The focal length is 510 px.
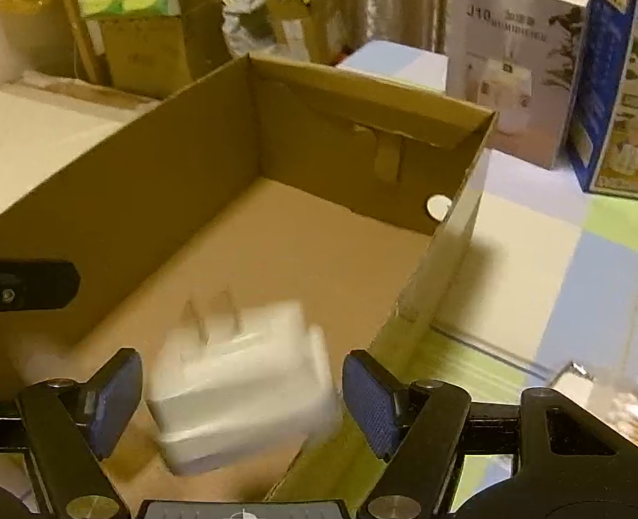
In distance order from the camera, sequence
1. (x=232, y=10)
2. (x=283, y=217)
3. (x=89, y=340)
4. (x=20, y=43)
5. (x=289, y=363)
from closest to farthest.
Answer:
(x=289, y=363)
(x=89, y=340)
(x=283, y=217)
(x=232, y=10)
(x=20, y=43)

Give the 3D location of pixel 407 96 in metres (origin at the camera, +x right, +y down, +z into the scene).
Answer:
(0.065, -0.114, 0.352)

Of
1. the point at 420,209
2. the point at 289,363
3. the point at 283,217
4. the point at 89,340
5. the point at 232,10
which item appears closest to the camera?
the point at 289,363

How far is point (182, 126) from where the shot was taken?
1.203 feet

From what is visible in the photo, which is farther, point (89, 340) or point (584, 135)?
point (584, 135)

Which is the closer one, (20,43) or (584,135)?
(584,135)

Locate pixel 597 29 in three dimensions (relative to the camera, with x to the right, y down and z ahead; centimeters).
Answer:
(27.8, -21.4, 41.1)

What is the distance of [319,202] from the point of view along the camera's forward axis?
461 millimetres

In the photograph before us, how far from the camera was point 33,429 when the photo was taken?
0.236 feet

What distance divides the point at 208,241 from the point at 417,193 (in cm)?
17.6

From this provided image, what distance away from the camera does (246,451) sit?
0.13 meters

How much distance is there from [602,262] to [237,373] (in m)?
0.39

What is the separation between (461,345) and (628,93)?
0.28 m

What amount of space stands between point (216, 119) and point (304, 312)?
0.17m

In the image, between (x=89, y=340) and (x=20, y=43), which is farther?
(x=20, y=43)

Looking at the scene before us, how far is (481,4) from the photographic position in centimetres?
43.1

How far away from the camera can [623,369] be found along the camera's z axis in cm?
33.1

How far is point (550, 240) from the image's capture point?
0.43 m

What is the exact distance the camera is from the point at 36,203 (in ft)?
0.89

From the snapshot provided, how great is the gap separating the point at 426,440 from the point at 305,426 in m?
0.06

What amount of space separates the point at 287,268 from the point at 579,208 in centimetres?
29.2

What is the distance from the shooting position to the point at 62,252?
0.996 feet

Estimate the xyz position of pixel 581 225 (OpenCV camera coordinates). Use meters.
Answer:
(0.248, -0.029, 0.441)
